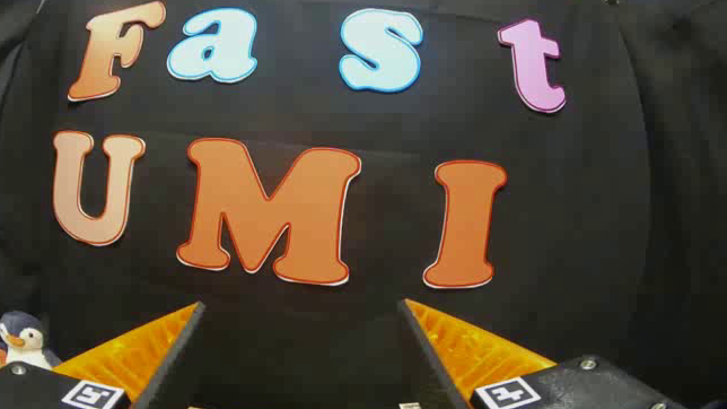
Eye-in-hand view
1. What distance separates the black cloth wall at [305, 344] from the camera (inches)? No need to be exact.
28 inches
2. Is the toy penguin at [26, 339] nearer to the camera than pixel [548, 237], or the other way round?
the toy penguin at [26, 339]
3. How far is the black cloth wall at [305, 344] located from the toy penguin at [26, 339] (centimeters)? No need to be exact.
56 centimeters
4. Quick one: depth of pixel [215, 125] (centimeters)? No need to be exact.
73 centimeters
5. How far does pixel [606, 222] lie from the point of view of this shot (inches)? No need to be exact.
30 inches
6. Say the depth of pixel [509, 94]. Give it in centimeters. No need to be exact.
77 centimeters
